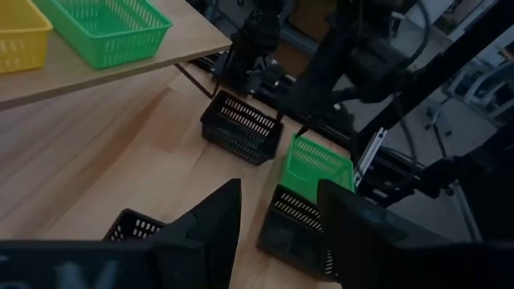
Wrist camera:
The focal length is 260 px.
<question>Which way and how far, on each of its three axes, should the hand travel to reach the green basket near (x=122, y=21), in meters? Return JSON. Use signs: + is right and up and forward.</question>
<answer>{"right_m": -0.216, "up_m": 0.101, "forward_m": 0.330}</answer>
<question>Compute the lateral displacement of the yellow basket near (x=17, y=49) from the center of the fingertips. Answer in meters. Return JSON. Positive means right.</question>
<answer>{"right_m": -0.243}</answer>
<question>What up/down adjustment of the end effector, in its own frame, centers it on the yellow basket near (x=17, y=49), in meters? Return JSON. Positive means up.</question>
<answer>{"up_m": 0.059}</answer>
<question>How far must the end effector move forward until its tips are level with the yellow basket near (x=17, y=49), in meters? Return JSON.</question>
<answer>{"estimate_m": 0.167}</answer>
